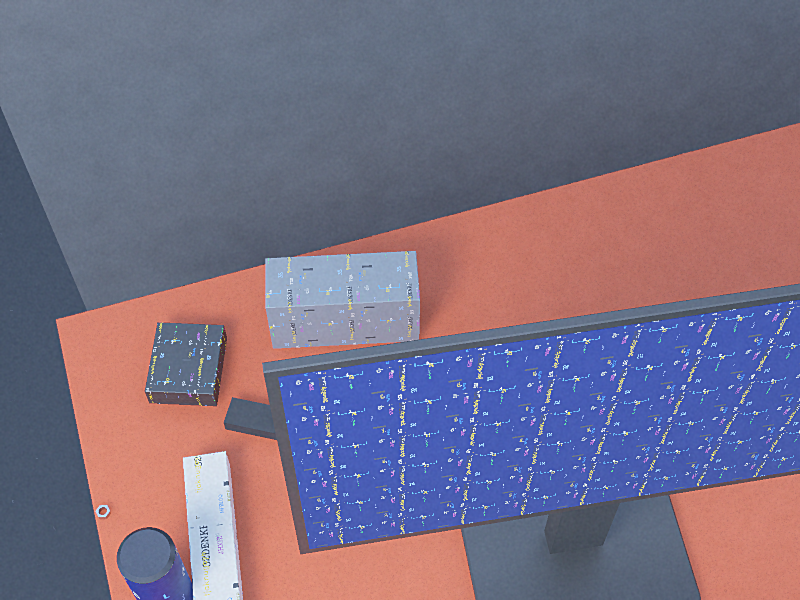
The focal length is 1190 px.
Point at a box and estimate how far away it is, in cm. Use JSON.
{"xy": [342, 299], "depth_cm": 126.8}
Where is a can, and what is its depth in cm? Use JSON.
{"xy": [153, 566], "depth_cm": 106.4}
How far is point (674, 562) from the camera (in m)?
1.194
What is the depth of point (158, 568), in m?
1.063
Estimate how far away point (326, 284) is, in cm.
127.8
